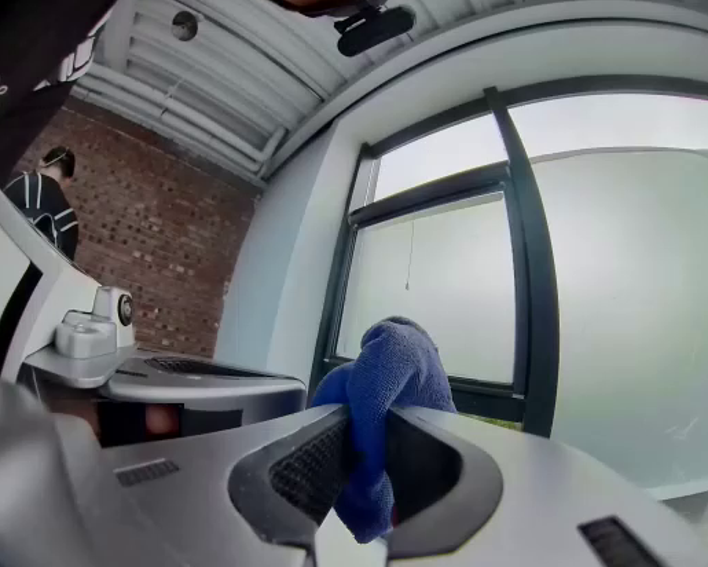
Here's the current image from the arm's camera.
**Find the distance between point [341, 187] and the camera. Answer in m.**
1.246

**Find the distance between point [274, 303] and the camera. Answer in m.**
0.955

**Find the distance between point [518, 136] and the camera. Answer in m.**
0.633

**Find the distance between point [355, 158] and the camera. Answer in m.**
1.352

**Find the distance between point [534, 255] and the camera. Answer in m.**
0.501

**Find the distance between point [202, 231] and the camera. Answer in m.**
1.585

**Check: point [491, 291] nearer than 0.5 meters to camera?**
nope

